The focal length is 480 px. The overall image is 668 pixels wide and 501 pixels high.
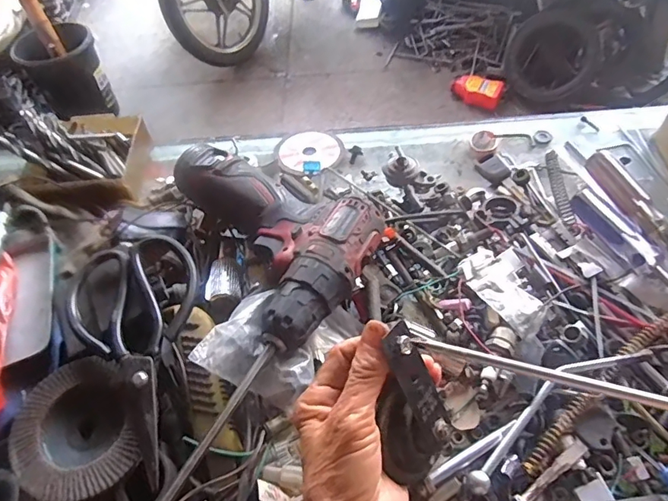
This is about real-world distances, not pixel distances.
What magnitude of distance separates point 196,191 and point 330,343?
0.196 metres

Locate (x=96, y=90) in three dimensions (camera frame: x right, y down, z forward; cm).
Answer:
(-98.9, -66.6, 200.4)

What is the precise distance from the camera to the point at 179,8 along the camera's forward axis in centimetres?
217.3

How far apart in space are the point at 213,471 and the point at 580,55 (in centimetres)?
248.7

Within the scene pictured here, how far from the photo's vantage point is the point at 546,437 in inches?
13.35

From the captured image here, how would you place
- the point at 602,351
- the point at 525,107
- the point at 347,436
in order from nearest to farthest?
the point at 347,436 < the point at 602,351 < the point at 525,107

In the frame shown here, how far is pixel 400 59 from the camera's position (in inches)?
91.51

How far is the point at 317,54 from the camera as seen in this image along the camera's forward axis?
7.903 feet

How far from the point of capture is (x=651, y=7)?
1.990m

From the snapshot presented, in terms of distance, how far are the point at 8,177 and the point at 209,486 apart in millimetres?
426

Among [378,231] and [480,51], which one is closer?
[378,231]

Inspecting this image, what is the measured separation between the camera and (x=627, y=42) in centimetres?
212.9

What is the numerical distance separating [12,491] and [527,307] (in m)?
0.379

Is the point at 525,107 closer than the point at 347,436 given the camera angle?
No

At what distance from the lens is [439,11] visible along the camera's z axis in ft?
7.947

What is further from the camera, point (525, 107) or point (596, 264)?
point (525, 107)

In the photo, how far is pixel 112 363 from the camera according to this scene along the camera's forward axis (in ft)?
1.126

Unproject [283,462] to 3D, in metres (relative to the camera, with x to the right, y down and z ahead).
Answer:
(-0.035, 0.145, 0.324)

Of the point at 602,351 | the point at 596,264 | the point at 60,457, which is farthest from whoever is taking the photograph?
the point at 596,264

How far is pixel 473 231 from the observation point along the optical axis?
459 millimetres

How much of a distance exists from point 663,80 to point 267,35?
190.9 cm

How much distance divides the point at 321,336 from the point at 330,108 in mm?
1876

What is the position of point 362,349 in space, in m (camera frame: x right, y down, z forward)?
(0.016, 0.057, 0.276)
